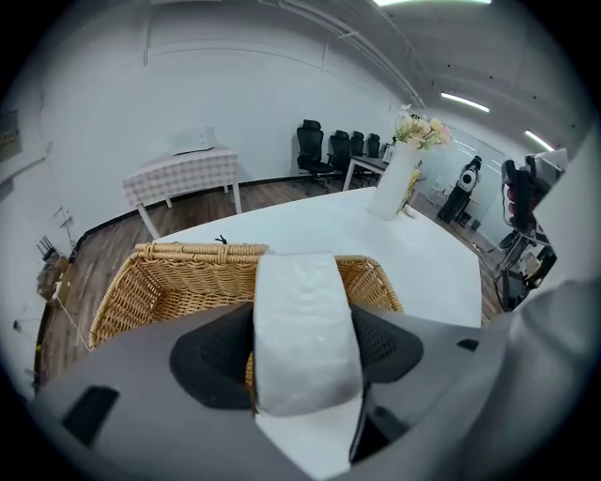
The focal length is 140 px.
(1) Which one's further back, the surface at 258,136 or the surface at 352,153? Return JSON.
Solution: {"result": "surface at 352,153"}
(2) the camera and the surface at 185,226 less than 3 metres apart? Return JSON.
Solution: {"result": true}
(3) I need to know which is nearer the camera, the surface at 347,240 or the surface at 183,199. Return JSON.
Solution: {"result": "surface at 347,240"}
(4) The surface at 208,136 and the surface at 217,193: how much farther off is the second one (m)? Return JSON.
Solution: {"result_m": 0.8}
(5) Can you measure the surface at 183,199 to the surface at 258,136 (m)? Return JSON.
Solution: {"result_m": 1.5}
(6) what's the real distance the surface at 185,226 to the surface at 347,240
Give it in m. Return JSON.
Solution: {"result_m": 1.8}
